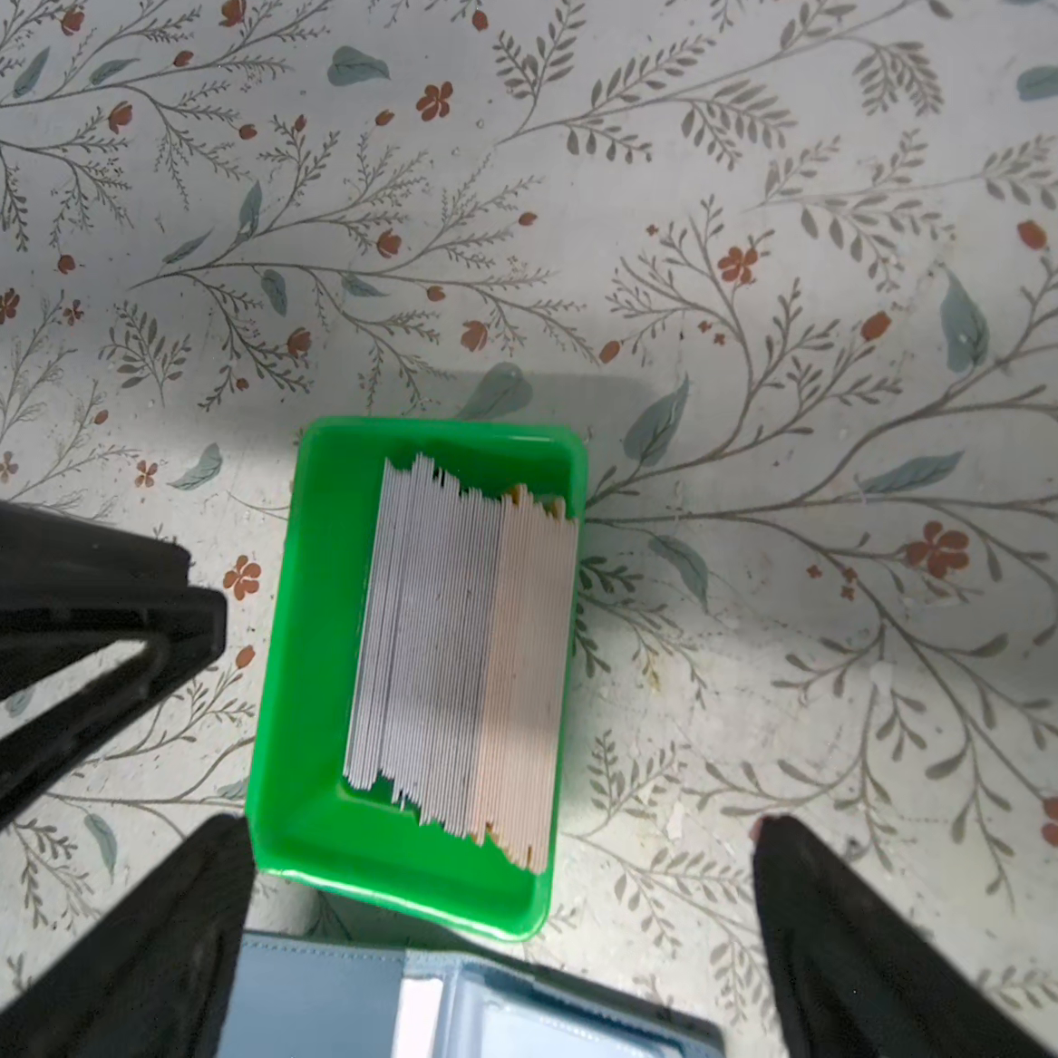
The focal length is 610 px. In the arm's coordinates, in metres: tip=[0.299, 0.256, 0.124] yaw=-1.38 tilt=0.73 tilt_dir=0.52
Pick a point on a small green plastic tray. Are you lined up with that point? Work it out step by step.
Small green plastic tray: at (332, 837)
Where the gripper would land if it went straight down: (596, 739)
Error right in the image ≈ -0.083 m
Error up in the image ≈ -0.028 m
Image right, in the arm's axes = (cos(yaw), sin(yaw)) = (cos(-1.38), sin(-1.38)) = (0.190, -0.982)
Image up, in the arm's axes = (-sin(yaw), cos(yaw)) = (0.982, 0.190)
Move = error right × image right + error up × image up = -0.083 × (0.190, -0.982) + (-0.028) × (0.982, 0.190) = (-0.043, 0.076) m
Target = tip + move = (0.299, 0.256) + (-0.043, 0.076) = (0.256, 0.332) m
Length of the move = √((-0.043)² + 0.076²) = 0.087 m
Lined up (within 0.02 m)? 0.087 ≥ 0.02, so no
